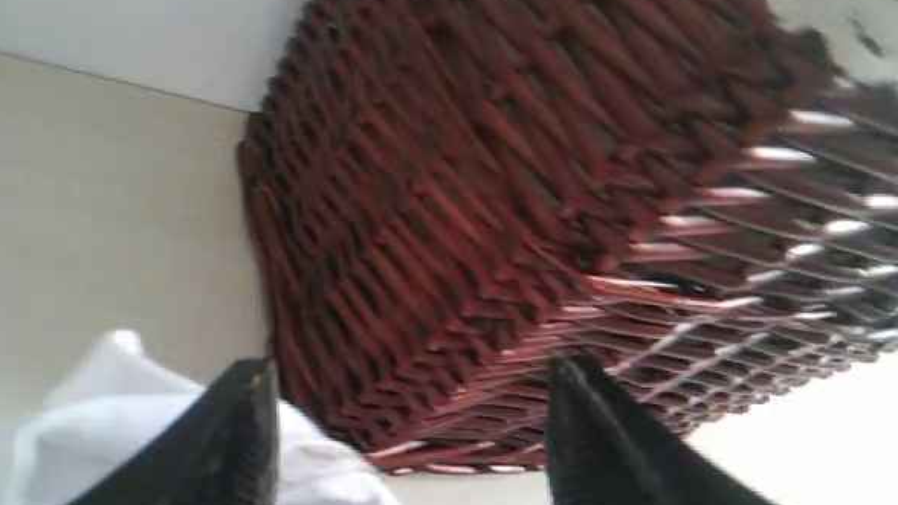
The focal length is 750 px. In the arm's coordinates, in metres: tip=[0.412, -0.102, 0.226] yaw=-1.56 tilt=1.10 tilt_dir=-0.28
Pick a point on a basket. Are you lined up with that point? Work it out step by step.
Basket: at (542, 139)
Spot straight below the gripper: below the picture
Gap right in the picture ~ 0.064 m
Gap up in the picture ~ 0.115 m
Picture right, in the arm's axes = (cos(yaw), sin(yaw)) = (cos(-1.56), sin(-1.56)) = (0.011, -1.000)
Picture up, in the arm's axes = (-sin(yaw), cos(yaw)) = (1.000, 0.011)
Move = gap right * picture right + gap up * picture up = 0.064 * (0.011, -1.000) + 0.115 * (1.000, 0.011) = (0.116, -0.063) m
New position = tip + move = (0.412, -0.102) + (0.116, -0.063) = (0.528, -0.165) m
Length of the move = sqrt(0.116**2 + (-0.063)**2) = 0.132 m
Lined up (within 0.02 m)? 0.132 >= 0.02, so no
